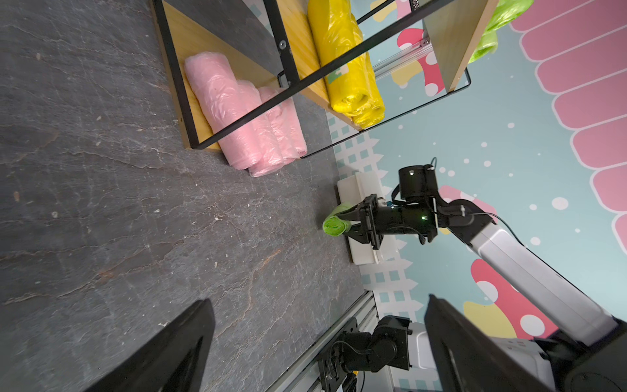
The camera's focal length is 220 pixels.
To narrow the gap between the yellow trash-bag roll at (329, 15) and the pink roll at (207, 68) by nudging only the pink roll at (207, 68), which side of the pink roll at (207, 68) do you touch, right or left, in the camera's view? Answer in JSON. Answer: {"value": "left"}
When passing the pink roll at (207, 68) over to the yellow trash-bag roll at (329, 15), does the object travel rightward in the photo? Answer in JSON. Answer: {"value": "yes"}
